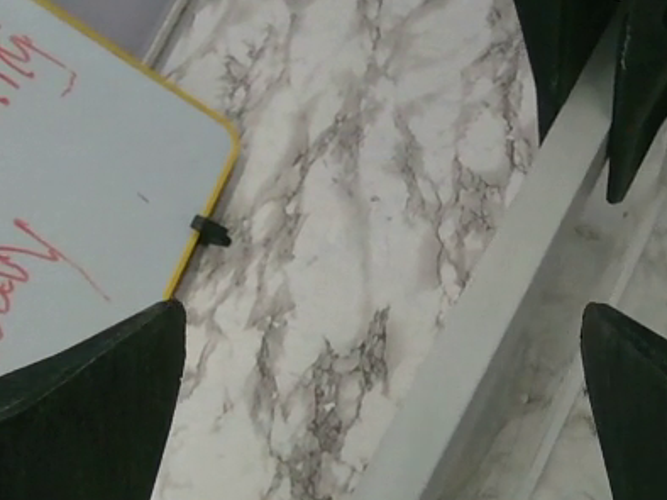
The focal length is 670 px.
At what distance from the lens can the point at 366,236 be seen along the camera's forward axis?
1.906 ft

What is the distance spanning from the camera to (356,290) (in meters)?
0.562

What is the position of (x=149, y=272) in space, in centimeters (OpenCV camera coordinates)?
(-15.2, 1.8, 57.8)

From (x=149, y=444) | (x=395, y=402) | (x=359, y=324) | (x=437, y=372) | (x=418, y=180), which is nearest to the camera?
(x=149, y=444)

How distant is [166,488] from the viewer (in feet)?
1.755

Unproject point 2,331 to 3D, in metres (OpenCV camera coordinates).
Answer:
(-0.240, 0.059, 0.515)

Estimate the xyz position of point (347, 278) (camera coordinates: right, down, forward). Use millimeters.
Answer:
(13, 24, 569)

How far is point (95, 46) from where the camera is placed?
1.871ft

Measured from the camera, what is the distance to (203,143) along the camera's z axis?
61.6 centimetres

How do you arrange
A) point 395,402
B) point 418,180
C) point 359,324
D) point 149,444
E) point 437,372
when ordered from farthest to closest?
point 418,180 → point 359,324 → point 395,402 → point 437,372 → point 149,444

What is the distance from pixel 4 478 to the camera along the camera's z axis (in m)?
0.089

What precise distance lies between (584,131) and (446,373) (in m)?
0.081

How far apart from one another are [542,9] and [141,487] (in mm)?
144

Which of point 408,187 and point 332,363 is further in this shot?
point 408,187

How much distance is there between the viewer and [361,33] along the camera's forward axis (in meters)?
0.690

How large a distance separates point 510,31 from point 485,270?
20.85 inches

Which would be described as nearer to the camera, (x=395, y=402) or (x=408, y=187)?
(x=395, y=402)

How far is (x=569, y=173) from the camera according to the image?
0.179 metres

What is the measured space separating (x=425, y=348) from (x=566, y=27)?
0.379 meters

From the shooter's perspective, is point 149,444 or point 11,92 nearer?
point 149,444

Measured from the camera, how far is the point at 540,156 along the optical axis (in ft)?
0.602

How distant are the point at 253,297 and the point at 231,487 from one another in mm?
155

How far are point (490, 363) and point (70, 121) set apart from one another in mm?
481
